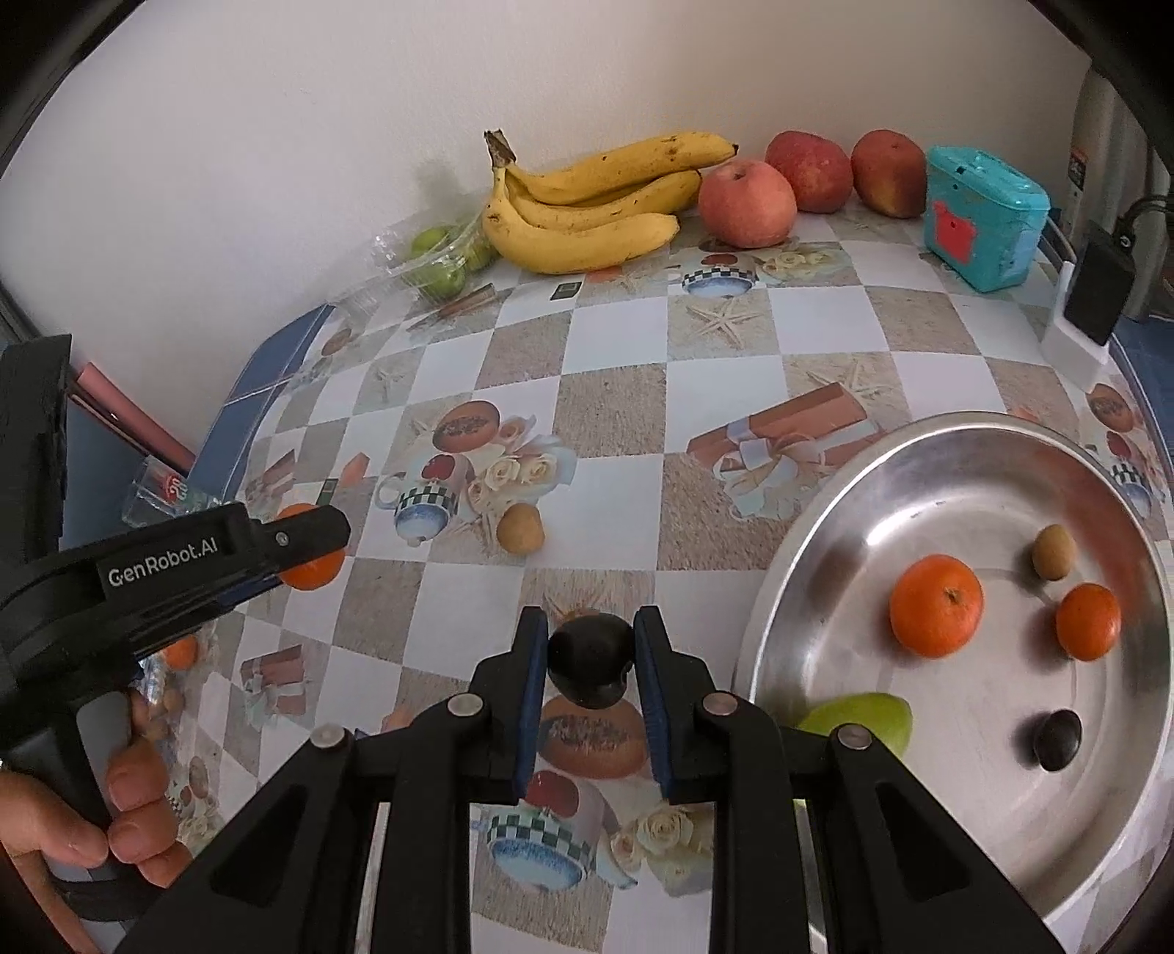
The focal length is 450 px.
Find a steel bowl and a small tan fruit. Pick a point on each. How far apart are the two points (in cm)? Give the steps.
Steel bowl: at (968, 488), depth ≈ 15.0 cm
Small tan fruit: at (519, 531), depth ≈ 21.2 cm
Offset in the image plane ≈ 20.6 cm
Depth offset = 21.2 − 15.0 = 6.2 cm
Distance = √(offset in the image plane² + depth offset²) = √(20.6² + 6.2²) = 21.5 cm
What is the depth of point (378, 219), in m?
0.425
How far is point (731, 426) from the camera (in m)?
0.217
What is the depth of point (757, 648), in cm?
13.9
